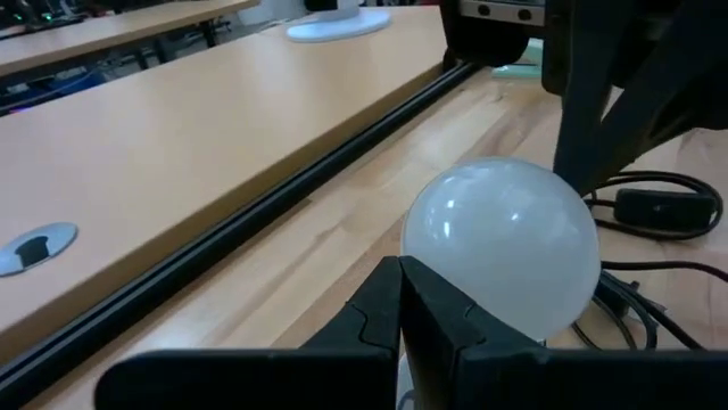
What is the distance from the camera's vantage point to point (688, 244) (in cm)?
26.5

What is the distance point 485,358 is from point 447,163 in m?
0.36

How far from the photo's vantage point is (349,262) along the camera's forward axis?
29.7 centimetres

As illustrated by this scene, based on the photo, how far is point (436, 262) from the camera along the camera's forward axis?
104 mm

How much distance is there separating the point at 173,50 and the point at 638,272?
1875 millimetres

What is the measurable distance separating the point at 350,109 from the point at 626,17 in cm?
43.5

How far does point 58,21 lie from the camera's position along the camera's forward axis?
1.78 m

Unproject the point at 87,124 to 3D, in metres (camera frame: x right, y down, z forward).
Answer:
(-0.493, -0.147, 0.642)

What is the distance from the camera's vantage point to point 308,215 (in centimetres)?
35.4

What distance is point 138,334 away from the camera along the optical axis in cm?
26.6

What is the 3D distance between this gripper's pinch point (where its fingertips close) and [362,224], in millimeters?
223

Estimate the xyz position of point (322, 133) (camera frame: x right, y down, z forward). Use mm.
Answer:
(-58, -97, 482)

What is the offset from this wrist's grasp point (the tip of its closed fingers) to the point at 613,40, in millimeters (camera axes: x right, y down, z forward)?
(72, -75, 13)

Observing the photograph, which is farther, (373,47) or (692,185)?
(373,47)

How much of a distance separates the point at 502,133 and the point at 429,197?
353mm

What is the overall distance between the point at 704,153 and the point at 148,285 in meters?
0.51

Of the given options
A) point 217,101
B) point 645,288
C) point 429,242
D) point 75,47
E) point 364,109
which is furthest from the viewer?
point 75,47

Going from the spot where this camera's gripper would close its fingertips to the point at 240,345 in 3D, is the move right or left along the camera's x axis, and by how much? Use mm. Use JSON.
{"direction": "left", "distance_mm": 95}

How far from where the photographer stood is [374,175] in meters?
0.40

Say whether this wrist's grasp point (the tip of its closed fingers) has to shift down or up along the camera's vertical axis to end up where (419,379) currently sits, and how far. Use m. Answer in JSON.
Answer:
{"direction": "down", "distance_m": 0.020}

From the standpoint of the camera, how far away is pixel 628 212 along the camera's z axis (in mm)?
279

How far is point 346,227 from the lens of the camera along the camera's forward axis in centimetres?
33.2

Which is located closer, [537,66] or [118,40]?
[537,66]

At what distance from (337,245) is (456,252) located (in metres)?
0.22

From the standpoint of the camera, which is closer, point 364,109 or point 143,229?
point 143,229

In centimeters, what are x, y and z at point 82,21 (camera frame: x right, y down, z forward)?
(-143.3, -94.2, 183.5)

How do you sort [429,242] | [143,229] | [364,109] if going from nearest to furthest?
[429,242]
[143,229]
[364,109]
